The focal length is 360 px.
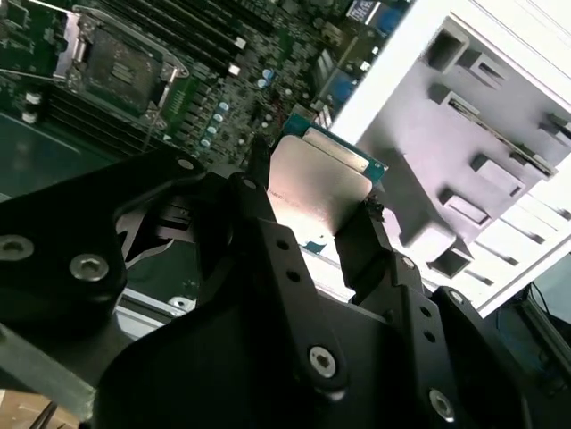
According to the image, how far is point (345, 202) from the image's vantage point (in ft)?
0.480

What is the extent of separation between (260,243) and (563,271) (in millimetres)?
1656

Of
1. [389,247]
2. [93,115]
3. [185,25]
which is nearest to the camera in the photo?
[389,247]

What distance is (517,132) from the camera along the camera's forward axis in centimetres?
34.6

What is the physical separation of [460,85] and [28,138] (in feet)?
1.334

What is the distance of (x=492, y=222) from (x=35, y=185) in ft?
1.534

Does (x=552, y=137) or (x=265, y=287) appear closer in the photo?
(x=265, y=287)

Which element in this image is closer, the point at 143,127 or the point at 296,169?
the point at 296,169

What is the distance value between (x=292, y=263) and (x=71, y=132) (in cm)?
34.8

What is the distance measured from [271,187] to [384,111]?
0.784ft

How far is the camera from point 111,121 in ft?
1.106

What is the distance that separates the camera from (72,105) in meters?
0.329

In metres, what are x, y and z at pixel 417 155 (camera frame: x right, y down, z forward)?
(0.137, -0.059, 0.363)

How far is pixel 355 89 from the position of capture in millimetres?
174

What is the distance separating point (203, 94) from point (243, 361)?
0.297m

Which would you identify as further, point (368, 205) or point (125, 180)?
point (368, 205)

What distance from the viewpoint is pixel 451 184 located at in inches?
14.90

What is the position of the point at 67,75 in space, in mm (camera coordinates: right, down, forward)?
(-192, -122, 310)

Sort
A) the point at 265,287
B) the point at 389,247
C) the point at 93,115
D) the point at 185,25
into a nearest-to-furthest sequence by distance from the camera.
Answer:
the point at 265,287 → the point at 389,247 → the point at 185,25 → the point at 93,115

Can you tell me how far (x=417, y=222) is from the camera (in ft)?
0.837

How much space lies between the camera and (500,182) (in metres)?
0.363

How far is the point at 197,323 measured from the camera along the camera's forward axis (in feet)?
0.223

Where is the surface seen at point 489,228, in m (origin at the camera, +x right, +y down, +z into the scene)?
(0.242, 0.018, 0.415)
